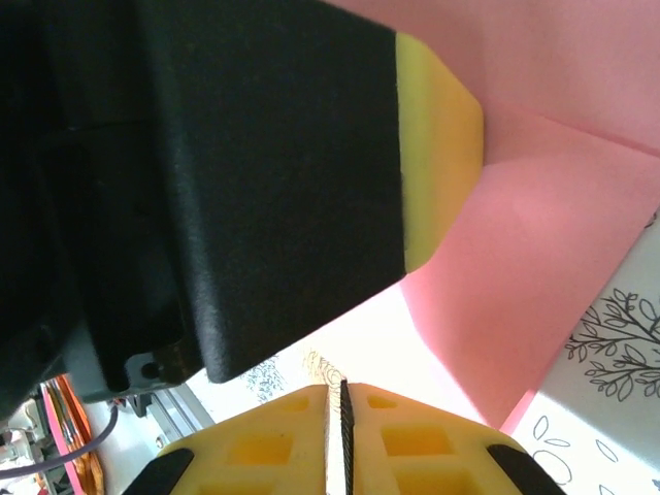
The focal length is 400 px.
(1) In this picture, how far from the camera is the point at x=398, y=26, in millimeters? Just the number.
Solution: 98
(2) Quick one: depth of the point at x=332, y=266, in millimeters? Just the number.
Solution: 60
(3) does the point at x=151, y=421 exceed 200 millimetres in distance from the camera
Solution: yes
(4) how far is it the point at x=420, y=362 to the point at x=332, y=266
(in millimeters) Just the number.
Solution: 72
(5) Check whether the distance from the camera to the point at x=420, y=362 is below 70 millimetres.
Solution: no
(6) Estimate how far from the lens the point at x=463, y=268 is. (in millimeters) Just the number.
Solution: 102
(7) Please report the distance between the lens and the point at x=581, y=440. (in millimeters) Just the number.
Solution: 91
